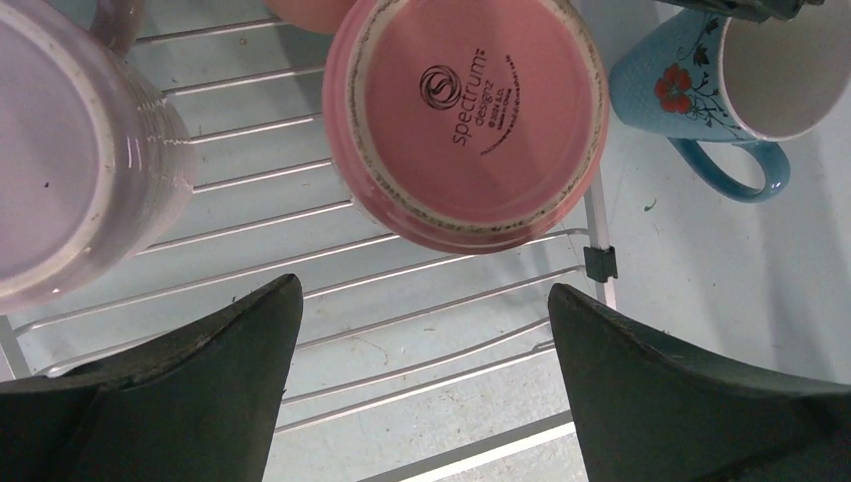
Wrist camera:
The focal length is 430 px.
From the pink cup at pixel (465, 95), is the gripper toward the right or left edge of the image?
left
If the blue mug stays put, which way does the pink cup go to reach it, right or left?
right
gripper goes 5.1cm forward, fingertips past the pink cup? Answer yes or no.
yes
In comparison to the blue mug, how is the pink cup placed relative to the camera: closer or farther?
closer
